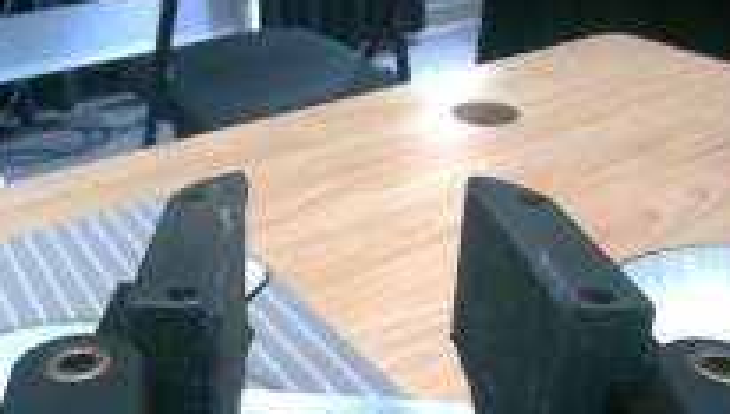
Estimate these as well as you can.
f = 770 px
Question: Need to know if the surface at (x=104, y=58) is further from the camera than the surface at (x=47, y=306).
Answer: Yes.

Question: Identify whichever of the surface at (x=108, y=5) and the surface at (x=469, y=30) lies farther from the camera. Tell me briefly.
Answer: Looks like the surface at (x=469, y=30).

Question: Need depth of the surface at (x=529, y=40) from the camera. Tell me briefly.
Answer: The camera is 1.7 meters from the surface at (x=529, y=40).

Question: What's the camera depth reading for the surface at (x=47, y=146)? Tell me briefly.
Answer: Roughly 1.9 meters from the viewpoint.

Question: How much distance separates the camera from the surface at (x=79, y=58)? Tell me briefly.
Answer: The depth is 1.8 meters.

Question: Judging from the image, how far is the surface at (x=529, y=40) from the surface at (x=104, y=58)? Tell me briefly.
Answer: Just about 1.0 meters.

